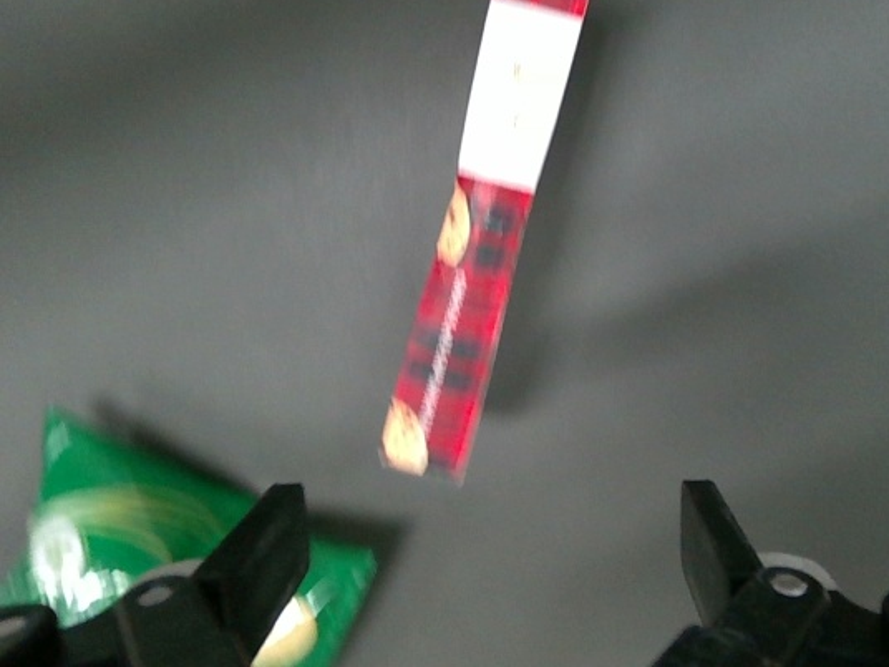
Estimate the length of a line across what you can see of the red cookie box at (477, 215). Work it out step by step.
Actual size: about 3.2 cm
Edge pixels: (447, 208), (525, 227)
Apparent size = sqrt((525 - 447)^2 + (227 - 208)^2) = 80 px
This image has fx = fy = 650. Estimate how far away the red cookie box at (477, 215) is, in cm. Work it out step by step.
Depth = focal length * actual size / apparent size = 650 * 3.2 / 80 = 26.0 cm
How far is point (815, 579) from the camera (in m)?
0.104
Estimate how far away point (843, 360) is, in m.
0.338
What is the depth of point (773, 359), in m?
0.340
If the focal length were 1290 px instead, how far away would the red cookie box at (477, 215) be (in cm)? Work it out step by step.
Depth = focal length * actual size / apparent size = 1290 * 3.2 / 80 = 51.6 cm
